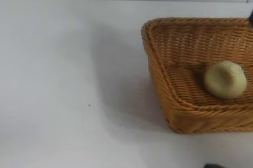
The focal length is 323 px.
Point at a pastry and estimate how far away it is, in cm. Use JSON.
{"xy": [225, 79], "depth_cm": 48.7}
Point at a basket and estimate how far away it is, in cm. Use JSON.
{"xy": [215, 112], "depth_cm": 36.8}
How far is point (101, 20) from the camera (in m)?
0.641
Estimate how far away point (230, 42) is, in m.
0.532
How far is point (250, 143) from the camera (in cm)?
46.1
